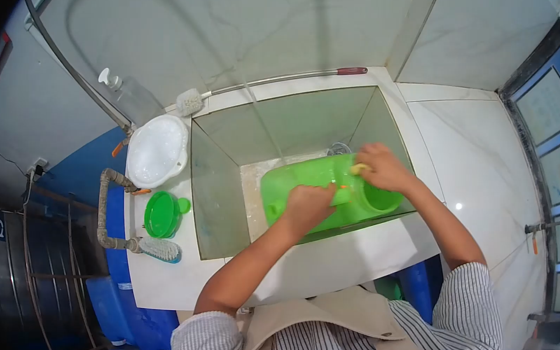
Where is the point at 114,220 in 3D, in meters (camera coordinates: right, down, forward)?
(-0.531, 0.134, 0.525)

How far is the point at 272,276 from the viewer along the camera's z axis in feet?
1.453

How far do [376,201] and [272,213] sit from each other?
1.034 feet

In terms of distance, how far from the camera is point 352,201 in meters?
0.464

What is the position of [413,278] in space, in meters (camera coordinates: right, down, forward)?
(0.517, 0.410, 0.656)

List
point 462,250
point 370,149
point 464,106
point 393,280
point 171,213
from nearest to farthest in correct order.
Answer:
point 462,250 → point 370,149 → point 171,213 → point 464,106 → point 393,280

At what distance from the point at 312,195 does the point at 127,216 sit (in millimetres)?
547

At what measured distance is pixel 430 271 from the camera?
0.615 meters

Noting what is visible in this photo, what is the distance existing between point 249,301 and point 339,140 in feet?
2.347

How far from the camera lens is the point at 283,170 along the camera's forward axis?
0.474 metres

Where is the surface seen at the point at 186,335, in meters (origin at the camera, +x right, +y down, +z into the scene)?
(-0.132, 0.209, 0.207)

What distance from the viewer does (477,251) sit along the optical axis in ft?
0.787

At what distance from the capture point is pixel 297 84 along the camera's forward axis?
59.2 cm

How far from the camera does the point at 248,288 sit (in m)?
0.318

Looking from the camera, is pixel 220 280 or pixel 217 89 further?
pixel 217 89

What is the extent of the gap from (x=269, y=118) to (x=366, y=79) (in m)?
0.345

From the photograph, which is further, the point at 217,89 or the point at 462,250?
the point at 217,89

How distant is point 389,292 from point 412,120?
2.710 ft

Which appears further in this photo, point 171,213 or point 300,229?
point 171,213

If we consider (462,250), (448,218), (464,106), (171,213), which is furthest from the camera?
(464,106)

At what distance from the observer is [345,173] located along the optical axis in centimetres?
46.6

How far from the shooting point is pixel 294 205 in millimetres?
377

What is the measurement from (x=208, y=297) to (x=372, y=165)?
1.253ft
